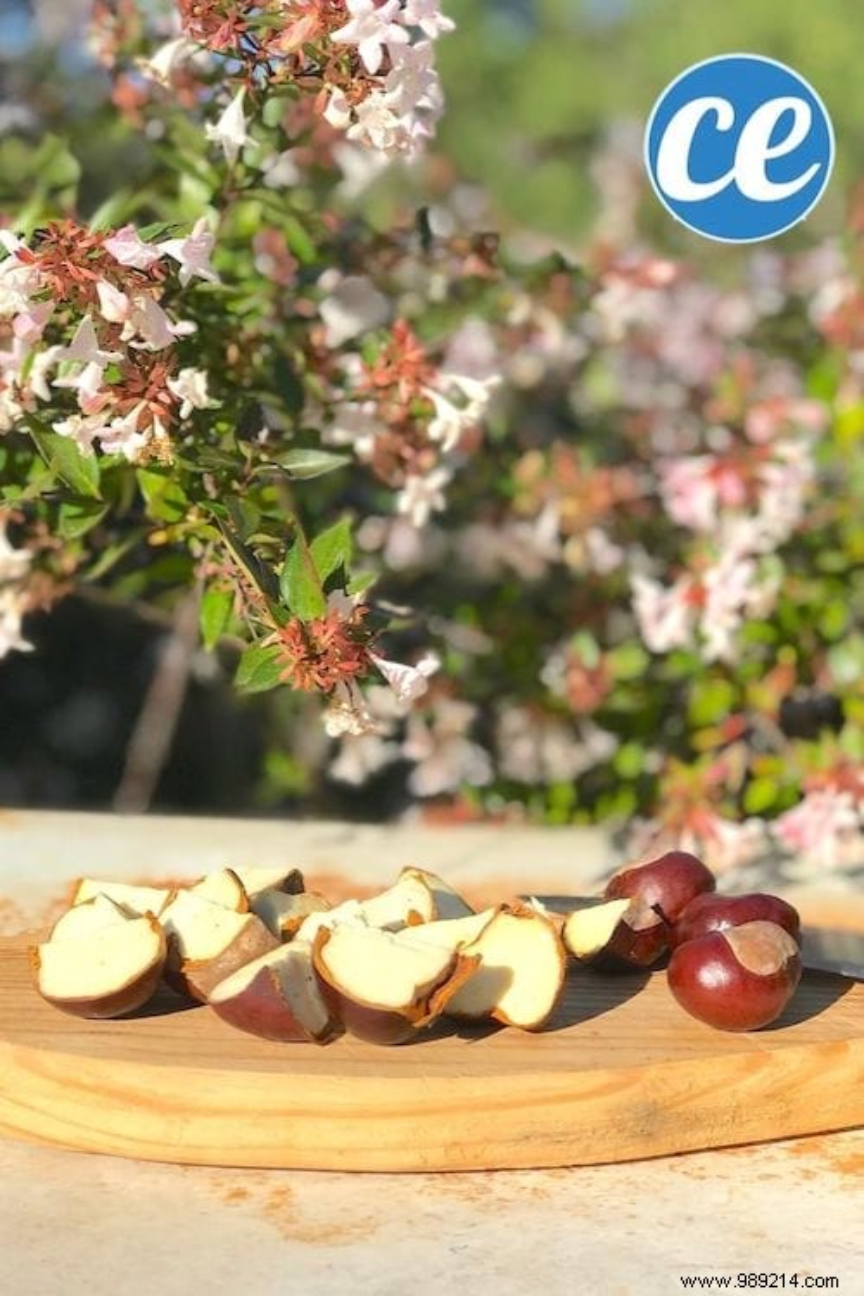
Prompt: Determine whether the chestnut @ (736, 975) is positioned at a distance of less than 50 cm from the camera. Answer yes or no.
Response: no

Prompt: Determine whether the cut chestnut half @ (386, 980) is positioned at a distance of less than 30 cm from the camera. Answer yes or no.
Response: no

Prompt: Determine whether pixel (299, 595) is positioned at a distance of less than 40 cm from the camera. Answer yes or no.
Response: no

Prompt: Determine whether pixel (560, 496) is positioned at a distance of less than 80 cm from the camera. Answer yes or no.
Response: no

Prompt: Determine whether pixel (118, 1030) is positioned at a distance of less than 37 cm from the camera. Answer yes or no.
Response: no

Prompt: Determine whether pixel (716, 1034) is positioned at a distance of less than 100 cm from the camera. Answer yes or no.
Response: yes

